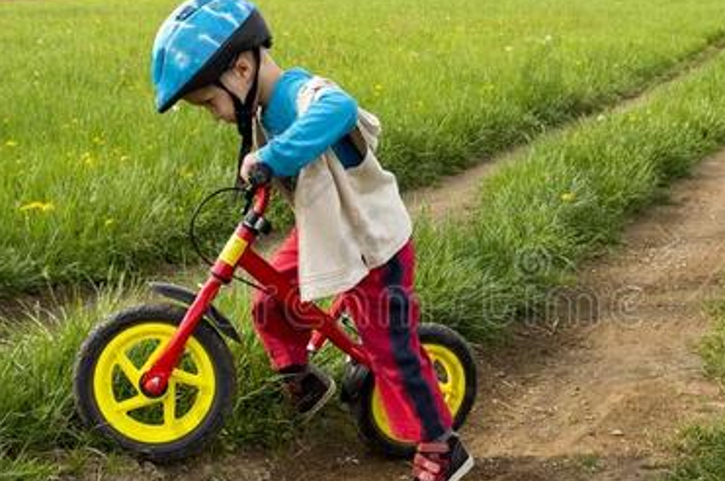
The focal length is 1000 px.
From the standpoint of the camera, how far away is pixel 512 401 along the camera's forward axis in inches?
160

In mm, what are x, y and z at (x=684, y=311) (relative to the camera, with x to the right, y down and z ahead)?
(1621, 357, 4951)

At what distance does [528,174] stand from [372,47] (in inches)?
325

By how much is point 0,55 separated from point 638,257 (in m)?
9.92

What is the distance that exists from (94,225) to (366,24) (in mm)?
15119

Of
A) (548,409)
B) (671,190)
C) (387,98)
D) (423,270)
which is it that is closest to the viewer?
(548,409)

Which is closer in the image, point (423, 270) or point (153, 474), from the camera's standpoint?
point (153, 474)

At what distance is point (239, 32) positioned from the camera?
2797 millimetres

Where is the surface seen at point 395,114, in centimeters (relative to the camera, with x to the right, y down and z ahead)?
(28, -103, 829)

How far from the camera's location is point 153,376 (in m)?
3.10

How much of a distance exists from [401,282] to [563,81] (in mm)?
8190

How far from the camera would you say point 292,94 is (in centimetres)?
294

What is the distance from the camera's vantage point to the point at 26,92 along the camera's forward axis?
949cm

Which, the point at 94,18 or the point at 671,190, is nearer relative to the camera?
the point at 671,190

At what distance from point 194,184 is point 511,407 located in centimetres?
297

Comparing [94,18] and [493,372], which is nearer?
[493,372]

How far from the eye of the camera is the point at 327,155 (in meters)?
2.94

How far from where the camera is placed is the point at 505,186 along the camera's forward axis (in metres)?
6.45

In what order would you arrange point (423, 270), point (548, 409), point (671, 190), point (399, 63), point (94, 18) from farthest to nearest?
1. point (94, 18)
2. point (399, 63)
3. point (671, 190)
4. point (423, 270)
5. point (548, 409)

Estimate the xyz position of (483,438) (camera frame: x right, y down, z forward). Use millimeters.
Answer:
(452, 741, 3699)

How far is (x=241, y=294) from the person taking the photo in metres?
4.32

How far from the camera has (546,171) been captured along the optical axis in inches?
264

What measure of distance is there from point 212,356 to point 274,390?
511mm
